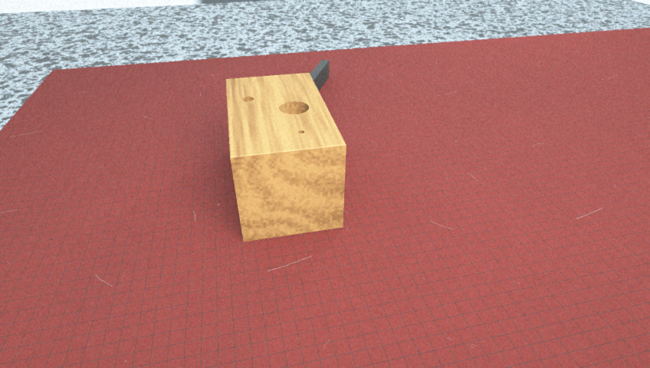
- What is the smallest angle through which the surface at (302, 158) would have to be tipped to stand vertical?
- about 0 degrees
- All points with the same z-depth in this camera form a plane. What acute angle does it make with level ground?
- about 54 degrees
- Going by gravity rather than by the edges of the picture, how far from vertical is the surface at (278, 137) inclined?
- about 90 degrees
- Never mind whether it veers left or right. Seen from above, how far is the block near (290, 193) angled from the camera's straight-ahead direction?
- about 13 degrees
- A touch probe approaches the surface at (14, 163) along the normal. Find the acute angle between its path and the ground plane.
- about 90 degrees
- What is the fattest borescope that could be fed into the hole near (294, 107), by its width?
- about 0.021 meters
